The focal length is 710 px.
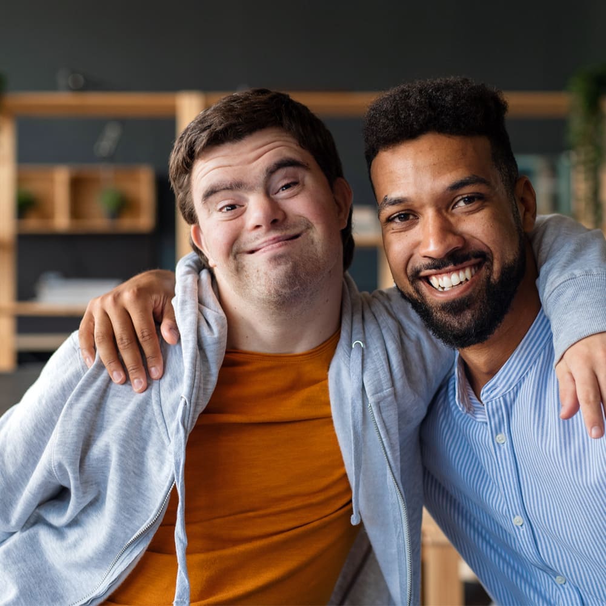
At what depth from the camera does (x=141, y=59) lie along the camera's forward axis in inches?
238

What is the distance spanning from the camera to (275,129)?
1.34 meters

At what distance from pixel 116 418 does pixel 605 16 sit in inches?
251

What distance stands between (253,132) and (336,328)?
1.34 ft

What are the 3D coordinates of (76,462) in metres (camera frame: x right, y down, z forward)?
(-0.37, 0.26, 1.16)

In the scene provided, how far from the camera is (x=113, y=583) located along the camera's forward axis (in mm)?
1194

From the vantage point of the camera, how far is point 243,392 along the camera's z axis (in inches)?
50.9

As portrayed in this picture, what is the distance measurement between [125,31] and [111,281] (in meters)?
2.19

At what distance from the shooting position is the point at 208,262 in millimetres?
1452

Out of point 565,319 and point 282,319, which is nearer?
point 565,319

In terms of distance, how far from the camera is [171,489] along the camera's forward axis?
3.94 ft

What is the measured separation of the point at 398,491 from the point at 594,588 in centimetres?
35

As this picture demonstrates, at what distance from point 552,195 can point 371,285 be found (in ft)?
6.31

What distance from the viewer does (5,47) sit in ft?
19.6

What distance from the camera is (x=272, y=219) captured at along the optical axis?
1269mm

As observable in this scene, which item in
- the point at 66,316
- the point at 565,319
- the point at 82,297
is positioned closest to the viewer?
the point at 565,319

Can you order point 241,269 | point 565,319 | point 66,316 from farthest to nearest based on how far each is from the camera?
point 66,316 > point 241,269 > point 565,319

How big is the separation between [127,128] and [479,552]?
5.28 metres

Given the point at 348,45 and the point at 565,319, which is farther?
the point at 348,45

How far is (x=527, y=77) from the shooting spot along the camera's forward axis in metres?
6.19

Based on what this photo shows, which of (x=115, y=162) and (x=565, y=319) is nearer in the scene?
(x=565, y=319)

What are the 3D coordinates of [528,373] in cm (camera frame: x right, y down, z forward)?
(38, 12, 120)

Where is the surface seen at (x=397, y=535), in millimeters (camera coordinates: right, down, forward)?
(171, 418, 1280)
